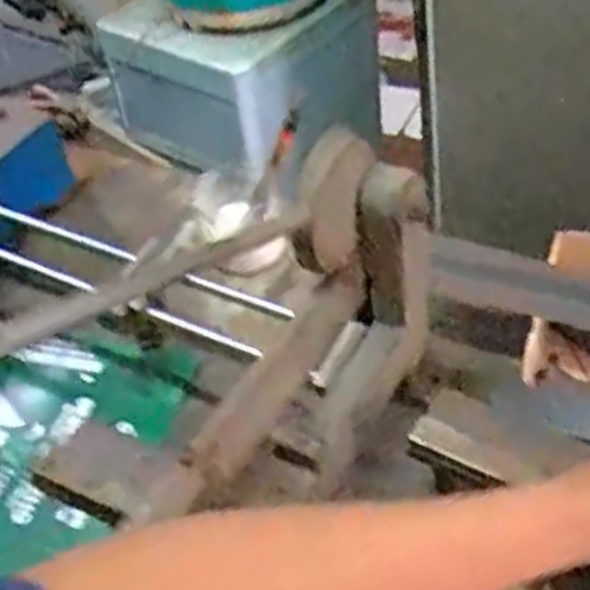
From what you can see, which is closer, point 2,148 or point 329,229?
point 329,229

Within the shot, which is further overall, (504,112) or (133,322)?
(504,112)

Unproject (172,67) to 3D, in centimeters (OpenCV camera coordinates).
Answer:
(-17.0, -31.4, 124.1)

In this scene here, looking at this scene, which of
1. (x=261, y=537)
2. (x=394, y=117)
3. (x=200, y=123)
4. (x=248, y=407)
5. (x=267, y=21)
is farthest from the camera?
(x=394, y=117)

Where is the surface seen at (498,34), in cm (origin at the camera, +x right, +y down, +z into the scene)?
(21.9, -28.0, 95.4)

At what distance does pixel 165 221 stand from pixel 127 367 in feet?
0.81

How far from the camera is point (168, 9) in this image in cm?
117.1

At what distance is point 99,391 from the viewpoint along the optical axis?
3.016 ft

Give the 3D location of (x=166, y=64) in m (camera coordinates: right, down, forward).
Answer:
(-0.177, -0.317, 1.237)

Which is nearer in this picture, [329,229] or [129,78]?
[329,229]

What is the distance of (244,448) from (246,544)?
0.32m

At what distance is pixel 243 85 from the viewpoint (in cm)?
122.4

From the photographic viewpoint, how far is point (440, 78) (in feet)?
3.38

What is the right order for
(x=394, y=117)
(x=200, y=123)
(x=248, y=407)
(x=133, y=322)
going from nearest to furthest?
(x=248, y=407) → (x=133, y=322) → (x=200, y=123) → (x=394, y=117)

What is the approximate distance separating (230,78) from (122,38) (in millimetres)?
153

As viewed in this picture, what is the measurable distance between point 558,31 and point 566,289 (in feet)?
0.89

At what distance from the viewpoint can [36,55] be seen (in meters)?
1.30

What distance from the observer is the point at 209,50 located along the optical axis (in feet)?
3.94

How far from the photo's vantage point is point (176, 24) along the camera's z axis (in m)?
1.19

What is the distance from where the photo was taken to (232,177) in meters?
1.02

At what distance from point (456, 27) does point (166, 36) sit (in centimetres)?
42.2

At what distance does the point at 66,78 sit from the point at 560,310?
851 mm

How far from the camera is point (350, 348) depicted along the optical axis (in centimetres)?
77.6
